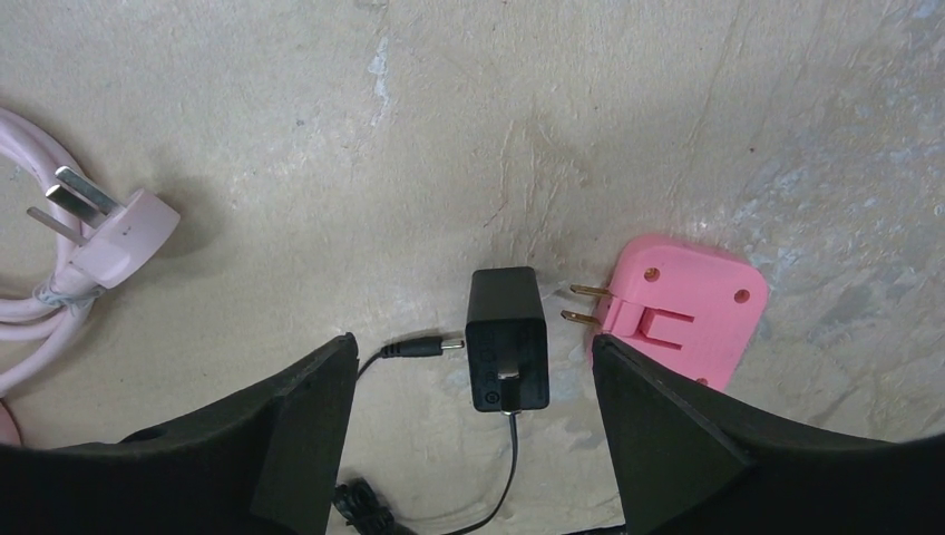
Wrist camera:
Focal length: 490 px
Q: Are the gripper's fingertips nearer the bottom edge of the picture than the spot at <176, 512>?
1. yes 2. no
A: 2.
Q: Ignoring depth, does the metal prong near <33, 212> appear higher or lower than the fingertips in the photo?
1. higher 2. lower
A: 1.
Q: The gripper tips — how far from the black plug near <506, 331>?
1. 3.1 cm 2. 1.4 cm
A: 2.
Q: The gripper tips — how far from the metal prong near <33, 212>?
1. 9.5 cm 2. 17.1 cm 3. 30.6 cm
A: 2.
